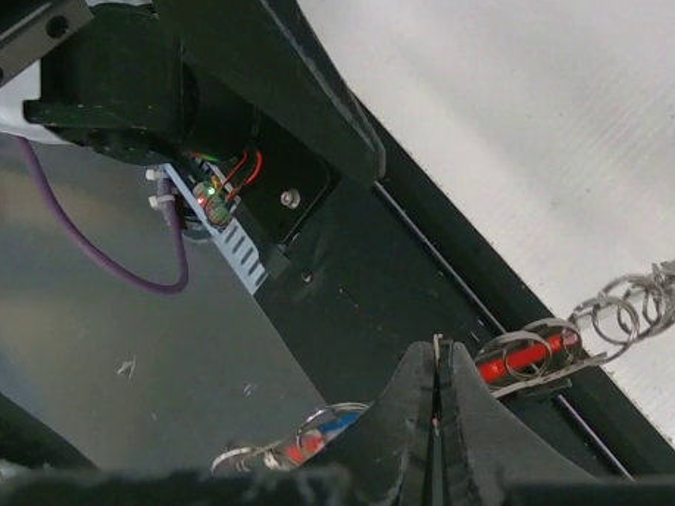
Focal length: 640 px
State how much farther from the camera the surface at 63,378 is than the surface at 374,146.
481 millimetres
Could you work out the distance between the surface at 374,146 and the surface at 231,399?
385 millimetres
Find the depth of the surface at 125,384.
579 millimetres
